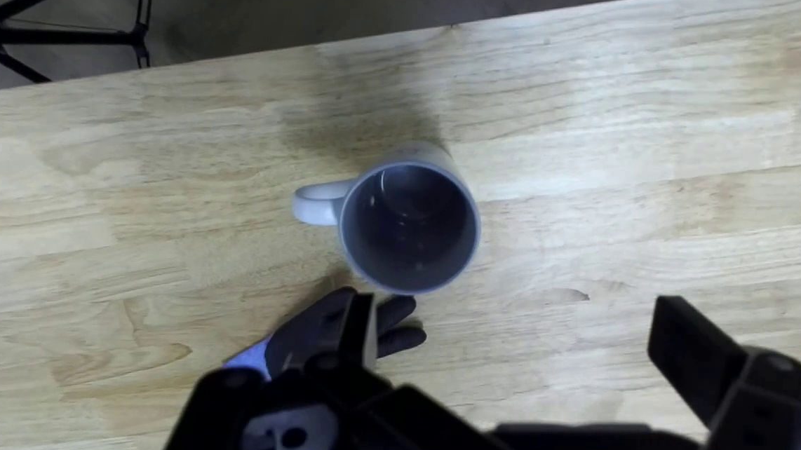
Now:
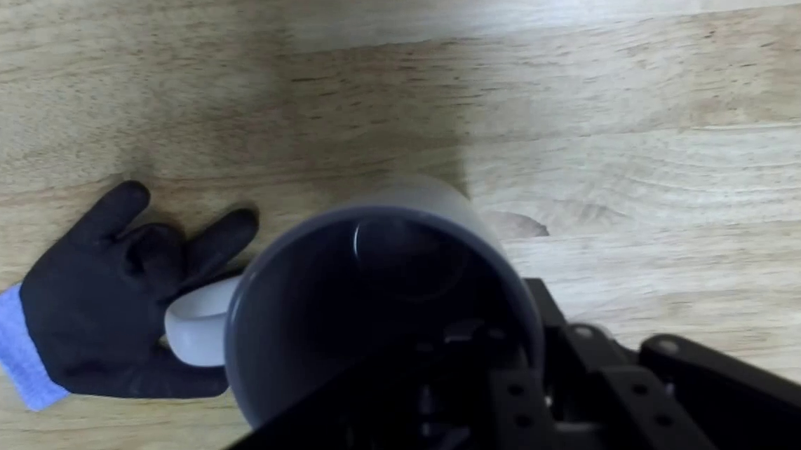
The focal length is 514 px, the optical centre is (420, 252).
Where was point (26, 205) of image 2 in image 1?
[267, 296]
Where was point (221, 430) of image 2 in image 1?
hidden
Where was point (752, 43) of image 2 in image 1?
[704, 193]
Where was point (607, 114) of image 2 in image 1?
[622, 233]
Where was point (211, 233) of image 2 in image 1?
[386, 310]
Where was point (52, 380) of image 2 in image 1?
hidden
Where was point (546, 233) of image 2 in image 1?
[588, 298]
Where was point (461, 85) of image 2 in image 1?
[537, 221]
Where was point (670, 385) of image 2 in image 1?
on the gripper
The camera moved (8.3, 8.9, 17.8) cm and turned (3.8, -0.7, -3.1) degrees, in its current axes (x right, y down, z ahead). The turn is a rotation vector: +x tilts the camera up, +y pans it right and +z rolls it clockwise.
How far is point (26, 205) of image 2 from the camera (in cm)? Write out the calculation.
In image 1: (267, 296)
Lens distortion: small
Corrected for the turn = (267, 296) rotated by (-3.8, 0.7, 3.1) degrees = (270, 322)
Disparity in x = 270 − 26 = 244 px
Pixels from centre = 270 − 420 = -150 px
Depth = (focal length × move right − pixels from centre × move ahead) / disparity = (514 × 8.3 − (-150) × 17.8) / 244 = (4266.2 − (-2670)) / 244 = 6936.2 / 244 = 28.4 cm
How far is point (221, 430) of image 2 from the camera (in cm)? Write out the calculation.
In image 1: hidden, so can't triangulate
Estimated depth ≈ 32.5 cm
